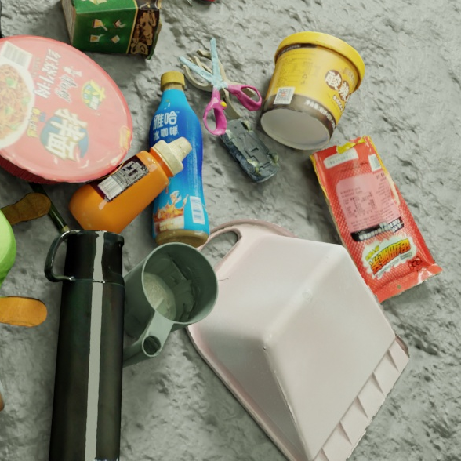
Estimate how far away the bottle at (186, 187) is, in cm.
85.1
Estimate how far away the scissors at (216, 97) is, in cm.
91.1
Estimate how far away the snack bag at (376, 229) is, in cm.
92.8
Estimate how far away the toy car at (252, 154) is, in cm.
91.1
